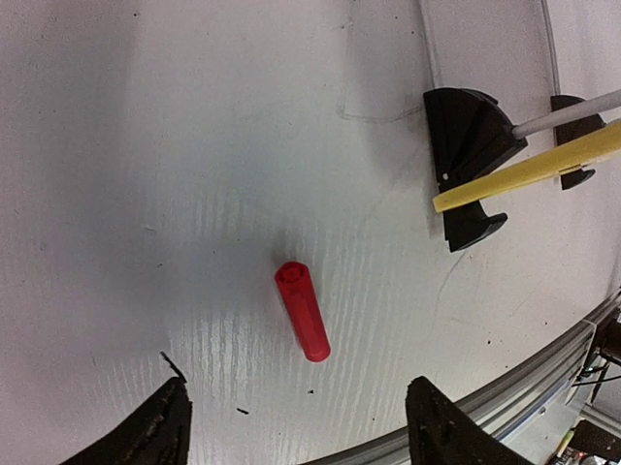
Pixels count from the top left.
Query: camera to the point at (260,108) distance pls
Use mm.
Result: The camera is 110 mm from the point at (260,108).
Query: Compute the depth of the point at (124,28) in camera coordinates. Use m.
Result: The camera is 0.085 m from the point at (124,28).
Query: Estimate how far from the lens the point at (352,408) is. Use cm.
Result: About 15.6 cm from the camera.
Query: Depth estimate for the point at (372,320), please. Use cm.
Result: 14.9 cm from the camera.
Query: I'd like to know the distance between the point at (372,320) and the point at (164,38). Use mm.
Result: I'd say 144 mm.
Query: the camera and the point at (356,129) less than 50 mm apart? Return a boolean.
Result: False
